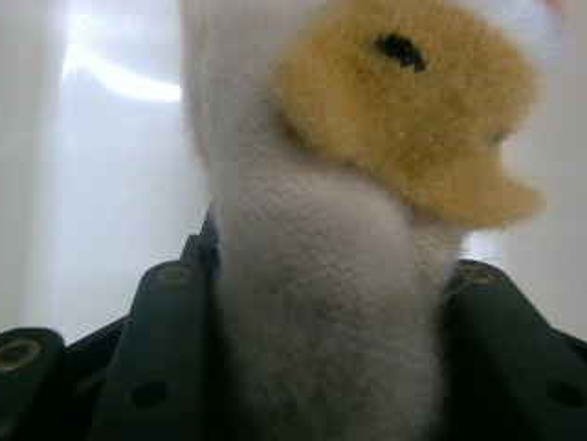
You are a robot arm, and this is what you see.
<question>The spot at <255, 318> is how far from the camera, in inches?</question>
<answer>2.7</answer>
<question>How far is the spot at <255, 318> from the spot at <294, 276>, in inches?</question>
<answer>0.4</answer>
<question>Please report how much more distance separates the camera from the spot at <549, 296> than from the spot at <294, 276>. [inches]</question>
<answer>4.6</answer>
<question>Camera-to-spot at <65, 304> range, in inches?</question>
<answer>5.5</answer>
<question>Which is the more distant of the spot at <404, 210> and the spot at <2, 125>?</question>
<answer>spot at <2, 125></answer>
<question>i need the depth for the spot at <22, 32>
[inches]</question>
<answer>5.6</answer>
<question>Measure the straight-line distance from the spot at <2, 125> to the spot at <65, 304>. [inches]</question>
<answer>2.7</answer>
